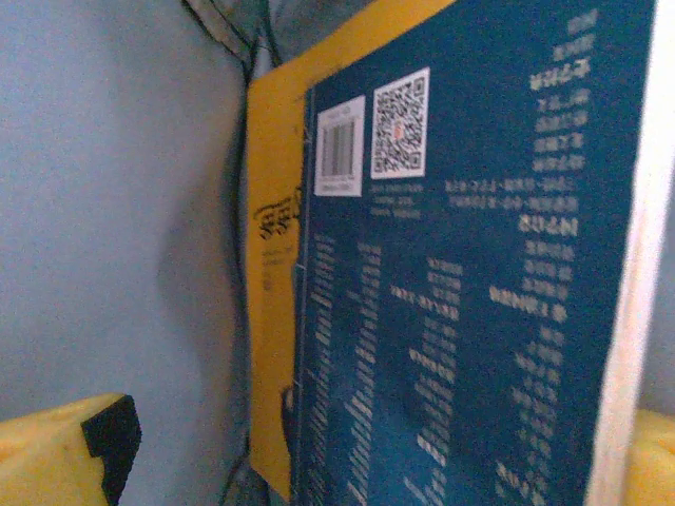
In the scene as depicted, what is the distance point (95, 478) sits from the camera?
7.9cm

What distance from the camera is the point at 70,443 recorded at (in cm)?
7.2

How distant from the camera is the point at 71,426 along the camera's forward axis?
0.243 ft

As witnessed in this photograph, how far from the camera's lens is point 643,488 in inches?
2.51

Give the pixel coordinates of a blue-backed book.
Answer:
(475, 265)

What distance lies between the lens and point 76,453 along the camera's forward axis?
0.074 meters
